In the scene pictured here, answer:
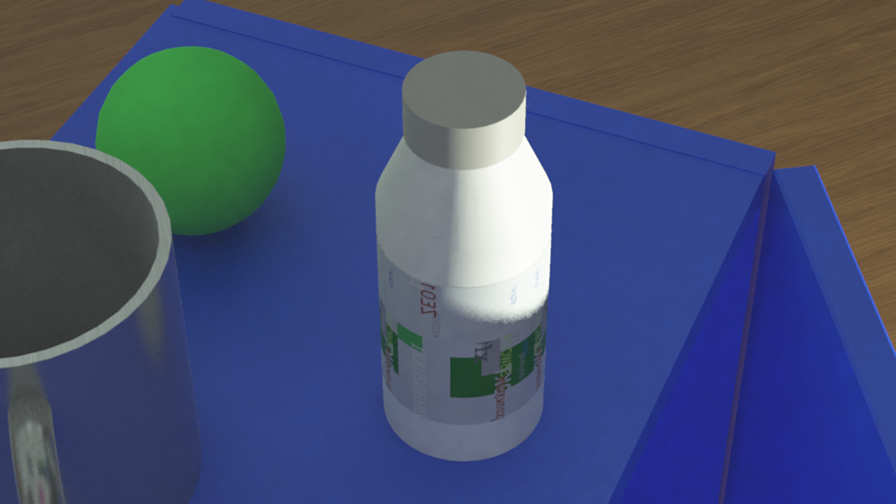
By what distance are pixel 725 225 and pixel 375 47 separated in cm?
14.2

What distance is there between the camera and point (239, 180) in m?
0.565

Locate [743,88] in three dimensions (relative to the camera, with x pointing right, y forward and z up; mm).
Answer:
(239, 1569, 132)

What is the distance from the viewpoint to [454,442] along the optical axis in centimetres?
52.5

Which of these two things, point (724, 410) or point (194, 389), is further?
point (724, 410)

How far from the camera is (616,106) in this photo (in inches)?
61.16

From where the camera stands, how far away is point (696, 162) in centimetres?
62.0

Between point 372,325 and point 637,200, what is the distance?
98 millimetres

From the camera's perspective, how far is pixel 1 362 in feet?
1.461

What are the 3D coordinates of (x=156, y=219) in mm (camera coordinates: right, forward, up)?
(-72, 482, 8)

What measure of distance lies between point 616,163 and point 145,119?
15.4cm

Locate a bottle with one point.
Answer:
[463,262]

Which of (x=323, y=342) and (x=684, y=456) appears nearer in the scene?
(x=323, y=342)

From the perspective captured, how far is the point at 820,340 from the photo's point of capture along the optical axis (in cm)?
58.5

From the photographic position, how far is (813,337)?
1.943 feet

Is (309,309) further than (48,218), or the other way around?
(309,309)

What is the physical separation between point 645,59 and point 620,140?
0.983m

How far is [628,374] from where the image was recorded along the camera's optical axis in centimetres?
55.3
